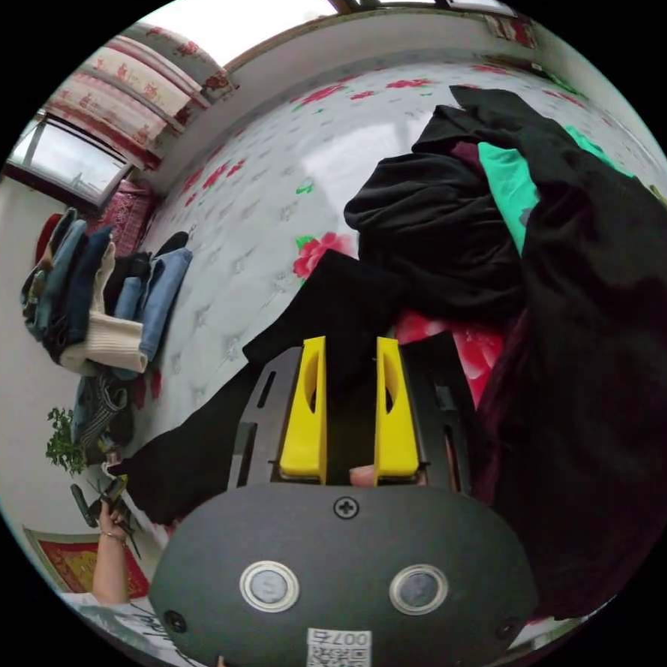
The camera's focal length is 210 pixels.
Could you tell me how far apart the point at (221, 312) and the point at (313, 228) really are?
22.0 cm
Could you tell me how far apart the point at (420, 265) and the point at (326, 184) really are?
26.3 cm
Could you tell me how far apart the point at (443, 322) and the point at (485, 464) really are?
13.7 cm
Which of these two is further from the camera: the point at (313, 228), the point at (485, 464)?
the point at (313, 228)
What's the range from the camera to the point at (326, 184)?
33.2 cm
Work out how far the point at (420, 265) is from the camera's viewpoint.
19.9 cm
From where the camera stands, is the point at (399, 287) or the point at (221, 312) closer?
the point at (399, 287)
